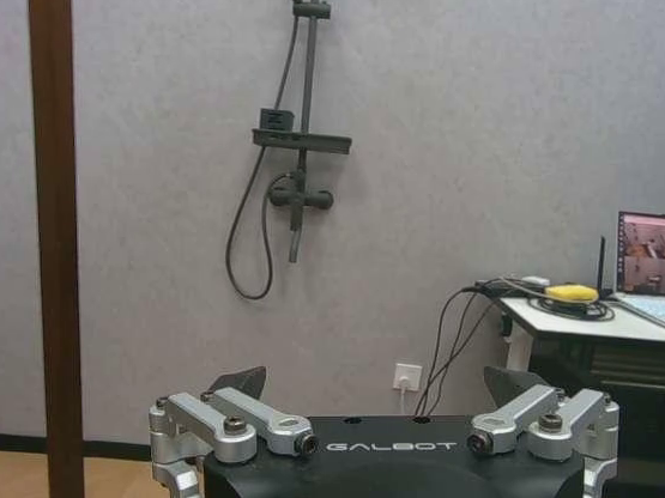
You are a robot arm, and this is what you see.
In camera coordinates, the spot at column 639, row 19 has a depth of 1.4 m.
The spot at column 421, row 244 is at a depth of 1.5 m.
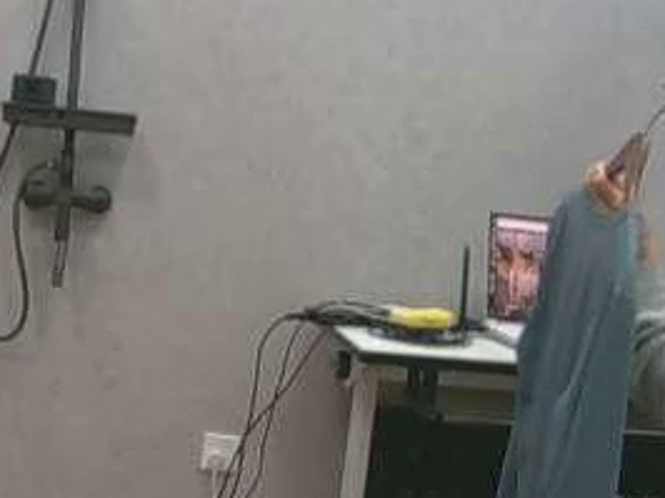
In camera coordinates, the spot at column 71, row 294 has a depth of 2.2 m.
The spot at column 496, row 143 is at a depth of 2.3 m.
